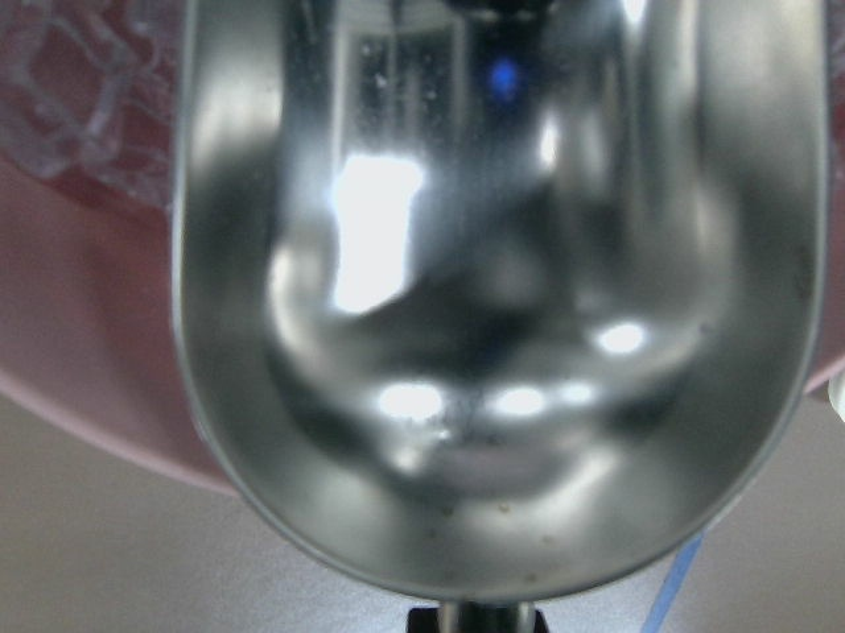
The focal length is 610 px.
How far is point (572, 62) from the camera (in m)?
0.093
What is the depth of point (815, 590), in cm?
33.5
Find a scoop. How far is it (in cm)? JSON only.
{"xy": [499, 244], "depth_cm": 9.7}
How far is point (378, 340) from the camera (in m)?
0.098
